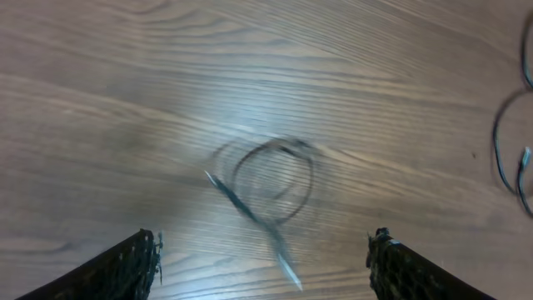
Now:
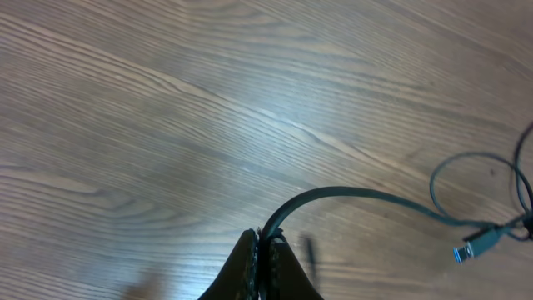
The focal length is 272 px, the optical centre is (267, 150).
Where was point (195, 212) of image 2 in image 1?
[181, 247]
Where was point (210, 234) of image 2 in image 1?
[201, 268]
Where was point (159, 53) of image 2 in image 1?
[114, 78]
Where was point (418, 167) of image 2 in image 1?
[405, 161]
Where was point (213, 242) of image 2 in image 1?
[206, 276]
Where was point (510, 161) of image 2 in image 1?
[489, 141]
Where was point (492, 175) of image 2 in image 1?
[474, 158]
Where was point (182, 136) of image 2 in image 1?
[155, 167]
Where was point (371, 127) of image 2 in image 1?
[355, 128]
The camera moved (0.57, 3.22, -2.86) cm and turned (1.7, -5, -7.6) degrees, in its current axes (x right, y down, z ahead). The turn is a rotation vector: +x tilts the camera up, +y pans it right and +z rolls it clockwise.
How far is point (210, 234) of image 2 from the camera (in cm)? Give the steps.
Match in image 1: (201, 268)
Lens distortion: small
Without the rotation = (201, 268) rotated by (-1.7, 5, 7.6) degrees = (210, 267)
Shift in y = 267 − 234 = 33 px
Pixels from centre = 267 − 150 = 117 px
Depth = (focal length × move down − pixels from centre × move ahead) / shift = (272 × 3.22 − 117 × (-2.86)) / 33 = (875.84 − (-334.62)) / 33 = 1210.46 / 33 = 36.7 cm
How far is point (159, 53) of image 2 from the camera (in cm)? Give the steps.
Match in image 1: (114, 78)
Lens distortion: small
Without the rotation = (114, 78) rotated by (-1.7, 5, 7.6) degrees = (154, 72)
Shift in y = 72 − 53 = 19 px
Pixels from centre = 72 − 150 = -78 px
Depth = (focal length × move down − pixels from centre × move ahead) / shift = (272 × 3.22 − (-78) × (-2.86)) / 19 = (875.84 − 223.08) / 19 = 652.76 / 19 = 34.4 cm
